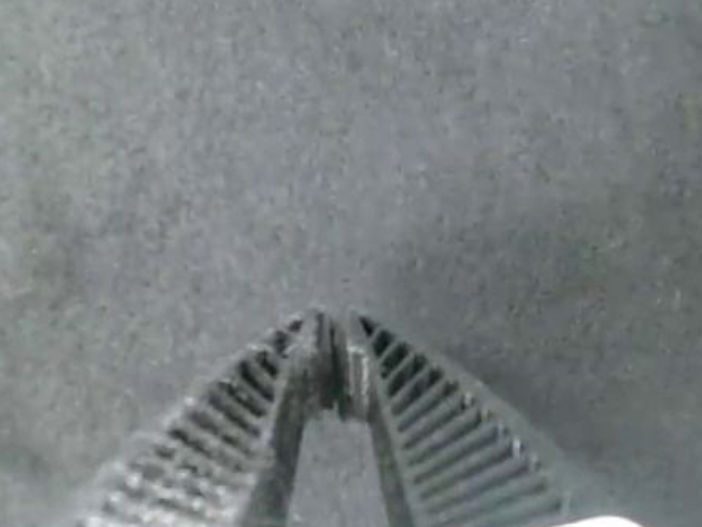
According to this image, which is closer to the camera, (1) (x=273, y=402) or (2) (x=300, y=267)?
(1) (x=273, y=402)

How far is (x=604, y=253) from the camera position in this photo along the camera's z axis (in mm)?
146

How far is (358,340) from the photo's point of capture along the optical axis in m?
0.121

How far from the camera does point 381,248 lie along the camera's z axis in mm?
151

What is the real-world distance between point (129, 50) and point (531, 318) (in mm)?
103

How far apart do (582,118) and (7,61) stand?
0.408 feet

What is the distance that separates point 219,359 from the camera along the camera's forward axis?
6.04 inches

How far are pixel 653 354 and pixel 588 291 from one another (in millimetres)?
18

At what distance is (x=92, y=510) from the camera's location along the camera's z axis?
0.087 m

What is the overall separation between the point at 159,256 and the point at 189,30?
49 mm

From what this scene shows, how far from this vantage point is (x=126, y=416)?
0.509 ft

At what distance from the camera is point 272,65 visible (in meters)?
0.155

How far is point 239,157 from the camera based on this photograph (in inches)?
6.09

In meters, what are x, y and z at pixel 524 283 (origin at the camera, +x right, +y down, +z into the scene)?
(0.036, 0.004, 0.148)

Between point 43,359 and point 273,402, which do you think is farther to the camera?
point 43,359

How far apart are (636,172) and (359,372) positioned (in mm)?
73

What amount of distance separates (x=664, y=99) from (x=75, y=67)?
12.6 cm

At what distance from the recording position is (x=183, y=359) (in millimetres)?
154

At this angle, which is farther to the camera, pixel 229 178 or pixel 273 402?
pixel 229 178

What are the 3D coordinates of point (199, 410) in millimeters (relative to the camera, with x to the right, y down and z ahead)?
(-21, 20, 102)

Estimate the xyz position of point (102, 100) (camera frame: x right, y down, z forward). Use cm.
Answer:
(-5.3, -3.5, 15.8)
